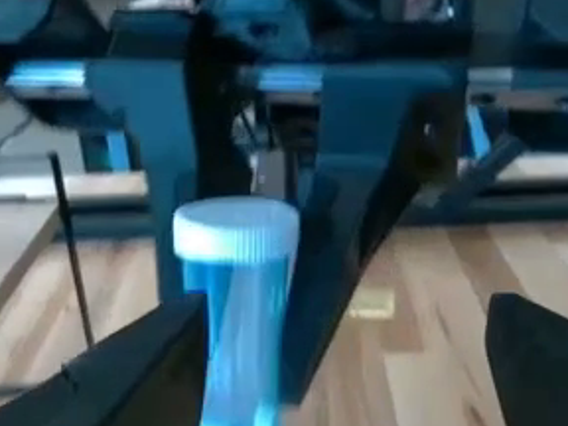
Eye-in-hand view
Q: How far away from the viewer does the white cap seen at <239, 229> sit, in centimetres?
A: 13.5cm.
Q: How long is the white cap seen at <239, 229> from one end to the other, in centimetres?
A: 2.7cm.
